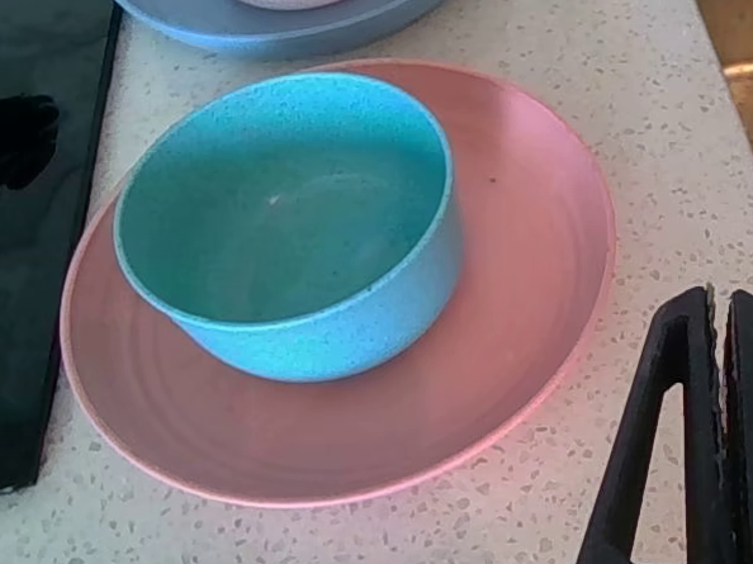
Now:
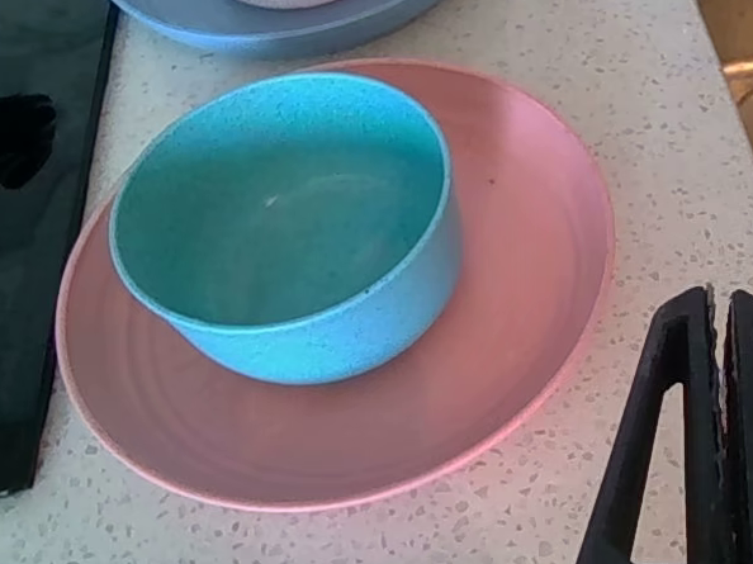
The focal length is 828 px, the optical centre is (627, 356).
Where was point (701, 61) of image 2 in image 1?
[701, 62]
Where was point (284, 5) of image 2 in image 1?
[287, 6]
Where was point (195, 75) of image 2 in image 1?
[198, 75]
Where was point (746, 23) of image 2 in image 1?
[745, 25]
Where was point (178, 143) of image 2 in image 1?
[181, 143]
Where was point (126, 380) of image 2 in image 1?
[129, 378]
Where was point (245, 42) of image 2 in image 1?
[248, 43]
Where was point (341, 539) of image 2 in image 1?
[343, 535]
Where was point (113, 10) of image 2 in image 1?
[117, 11]
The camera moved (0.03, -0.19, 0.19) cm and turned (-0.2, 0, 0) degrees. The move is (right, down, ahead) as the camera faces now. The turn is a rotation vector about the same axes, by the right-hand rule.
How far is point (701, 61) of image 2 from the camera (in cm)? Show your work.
In image 1: (701, 62)
Lens distortion: small
Without the rotation = (701, 62) rotated by (0.2, 0, 0) degrees = (701, 59)
Parallax in y = 59 - 61 = -2 px, too small to triangulate
Depth by eye: about 39.6 cm
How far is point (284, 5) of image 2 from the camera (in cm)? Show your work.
In image 1: (287, 6)
Lens distortion: small
Without the rotation = (287, 6) rotated by (0.2, 0, 0) degrees = (286, 3)
Parallax in x = 286 - 284 = 2 px, too small to triangulate
Depth by eye: about 39.6 cm
